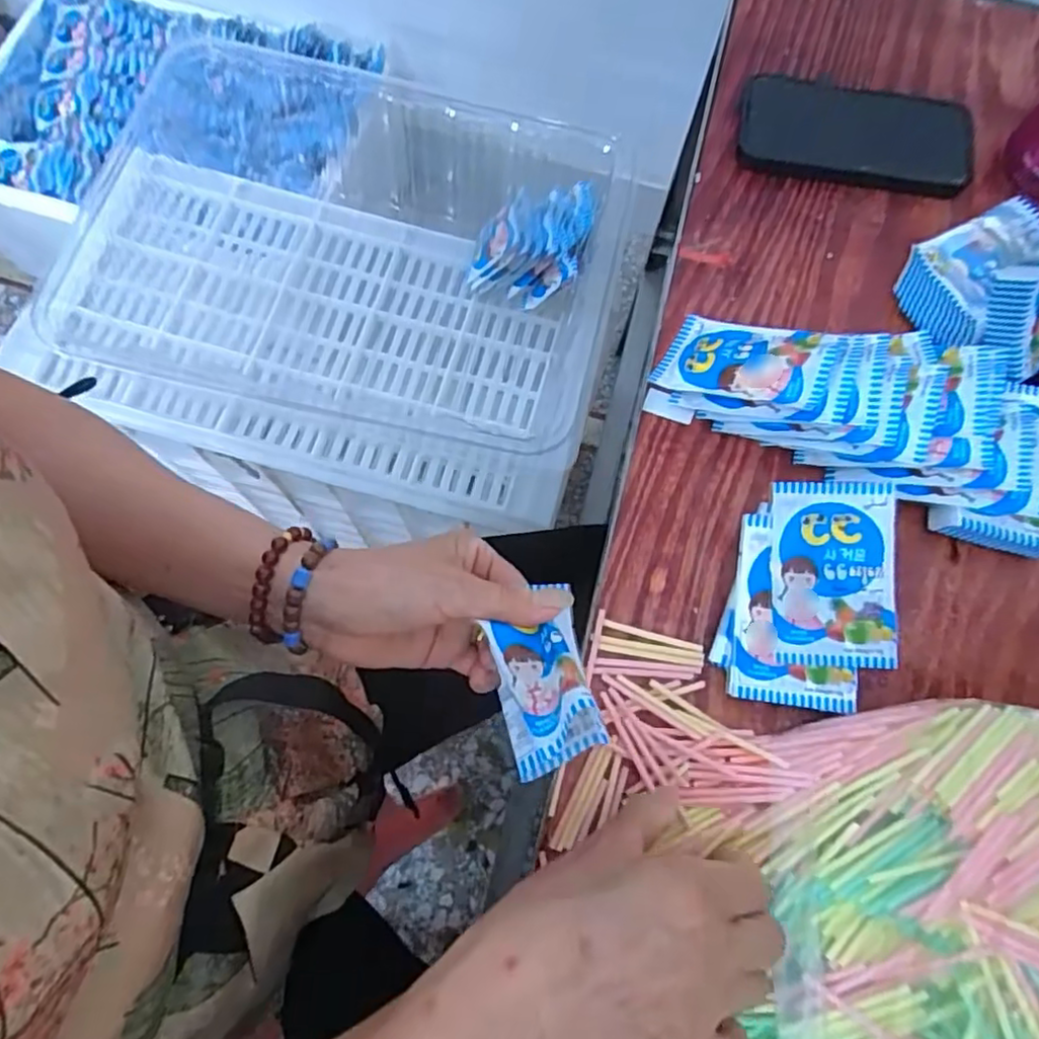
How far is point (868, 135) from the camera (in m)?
0.47
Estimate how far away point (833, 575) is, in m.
0.37
